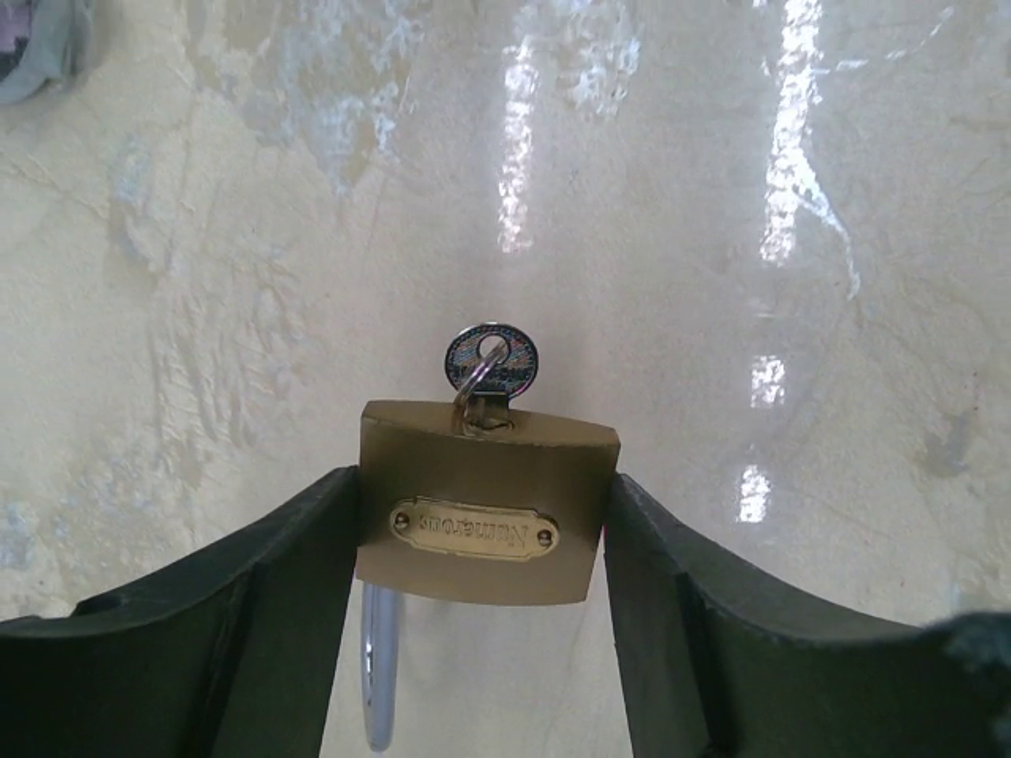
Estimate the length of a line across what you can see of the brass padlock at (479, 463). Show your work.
Actual size ~ 5.5 cm
Opposite edges: (360, 460), (614, 467)
Size in the image = sqrt((614 - 360)**2 + (467 - 460)**2) = 254 px
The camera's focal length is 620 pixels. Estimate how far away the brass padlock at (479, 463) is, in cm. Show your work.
Depth = focal length * actual size / size in the image = 620 * 5.5 / 254 = 13.4 cm
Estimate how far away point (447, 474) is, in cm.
13.2
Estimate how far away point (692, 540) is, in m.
0.10
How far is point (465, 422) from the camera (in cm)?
13.5
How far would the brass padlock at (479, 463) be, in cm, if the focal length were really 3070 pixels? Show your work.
Depth = focal length * actual size / size in the image = 3070 * 5.5 / 254 = 66.5 cm
